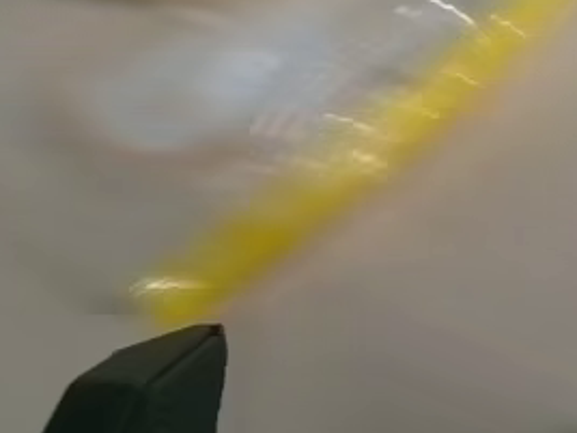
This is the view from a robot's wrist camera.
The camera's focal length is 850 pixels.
Estimate how far the spot at (x=246, y=298) lies from the spot at (x=87, y=324) in the physical scene. Report lengths in cm. Number only. 2.2
In the actual world, the spot at (x=410, y=37) is how far from the spot at (x=175, y=362) in cm? Number only. 10.1
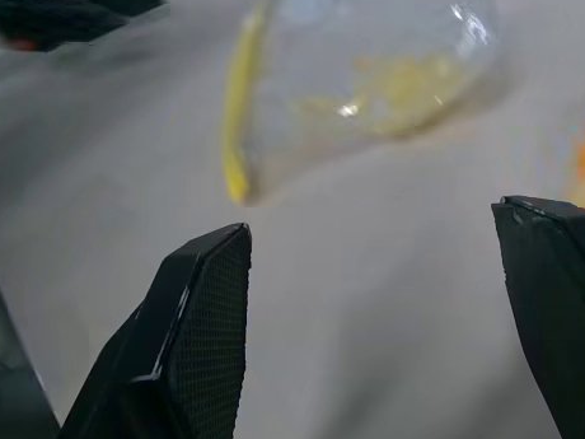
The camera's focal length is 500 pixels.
Estimate how far the spot at (x=0, y=125) lies from the spot at (x=389, y=172) in the physical scene. Report lengths in cm. Number only. 27.9
In the actual world, the spot at (x=14, y=12) is how far from the spot at (x=426, y=149) in cm? Number only. 32.3
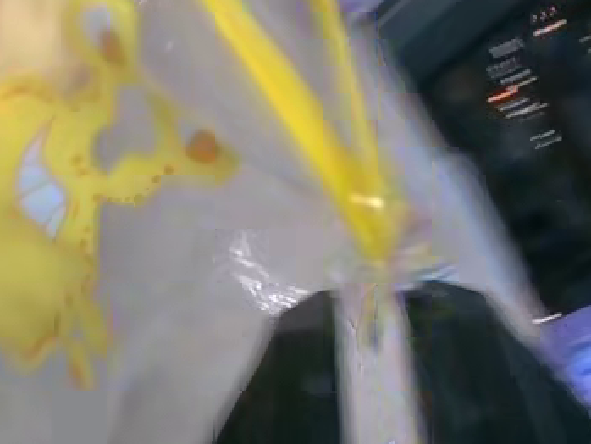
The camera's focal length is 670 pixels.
Estimate how far the spot at (x=271, y=349) lies from the spot at (x=542, y=424) in the physical scene. Report lengths in cm. Number only. 3.2
In the actual world, the spot at (x=278, y=395) is how far from the spot at (x=261, y=380) in cm? Number only. 0.4
